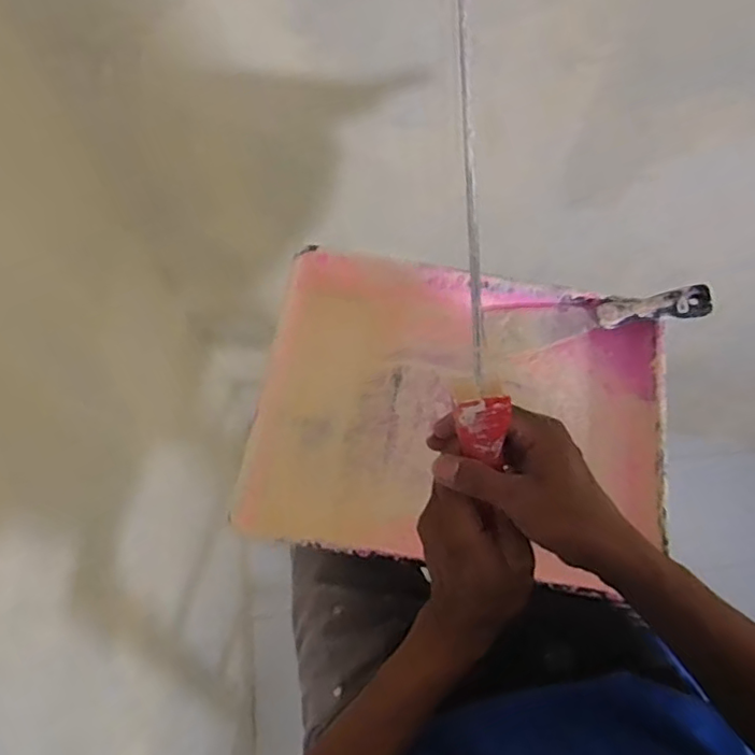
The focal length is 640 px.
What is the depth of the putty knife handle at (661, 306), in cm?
59.1
